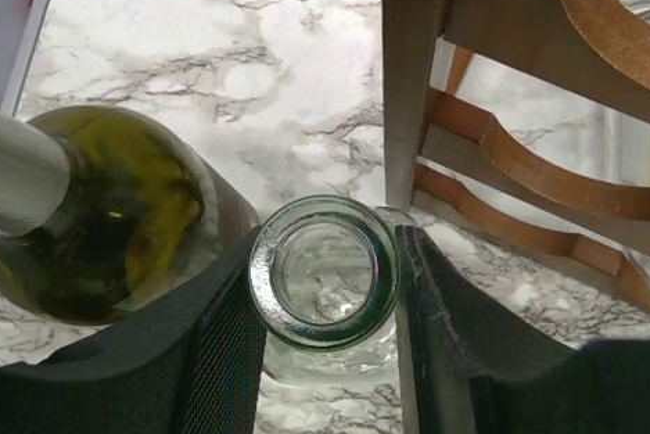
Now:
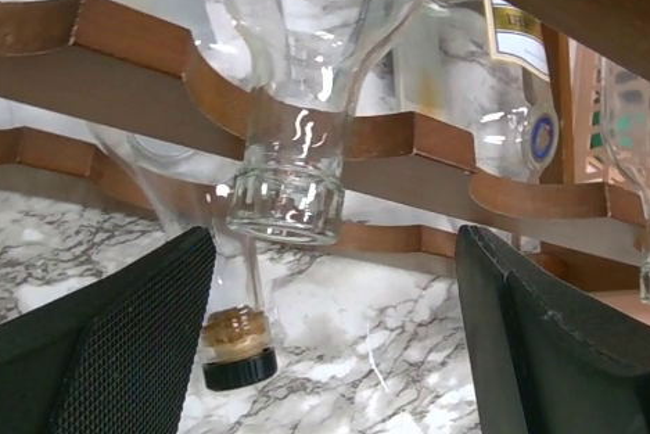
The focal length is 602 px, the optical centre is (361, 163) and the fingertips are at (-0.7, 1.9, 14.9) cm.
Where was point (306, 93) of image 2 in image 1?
out of view
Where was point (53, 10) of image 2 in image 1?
[645, 195]
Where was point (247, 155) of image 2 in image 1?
out of view
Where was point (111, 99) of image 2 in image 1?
out of view
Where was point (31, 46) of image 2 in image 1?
[630, 216]
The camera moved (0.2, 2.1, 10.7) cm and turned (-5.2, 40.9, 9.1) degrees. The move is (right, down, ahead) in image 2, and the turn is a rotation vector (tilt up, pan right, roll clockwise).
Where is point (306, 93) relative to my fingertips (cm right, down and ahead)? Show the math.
Same point in image 1: out of view, so can't triangulate
Depth ≈ 15.9 cm
Right of the camera = (x - centre x) × depth / focal length = (306 - 361) × 15.9 / 602 = -1.5 cm
Down from the camera = (y - centre y) × depth / focal length = (93 - 163) × 15.9 / 602 = -1.8 cm
From the fingertips = (right, down, depth) - fingertips = (-1.5, -1.8, 15.9) - (-0.7, 1.9, 14.9) = (-0.8, -3.7, 1.0) cm
If I closed now, would that point be between the fingertips? no
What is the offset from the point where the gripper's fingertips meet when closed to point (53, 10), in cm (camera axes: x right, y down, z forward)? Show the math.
Same point in image 1: (645, 195)
Lens distortion: small
With the camera's turn undone = (645, 195) rotated by (5.2, -40.9, -9.1) degrees = (191, 129)
Parallax in x = 191 - 53 = 138 px
Pixels from centre = 191 - 361 = -170 px
Depth = (focal length × move right - pixels from centre × move ahead) / parallax = (602 × 0.2 - (-170) × 10.7) / 138 = (120.4 - (-1819)) / 138 = 1939.4 / 138 = 14.1 cm
Right of the camera = (x - centre x) × depth / focal length = (53 - 361) × 14.1 / 602 = -7.2 cm
Down from the camera = (y - centre y) × depth / focal length = (10 - 163) × 14.1 / 602 = -3.6 cm
From the fingertips = (right, down, depth) - fingertips = (-7.2, -3.6, 14.1) - (-0.7, 1.9, 14.9) = (-6.5, -5.5, -0.8) cm
If I closed now, would that point be between the fingertips? no
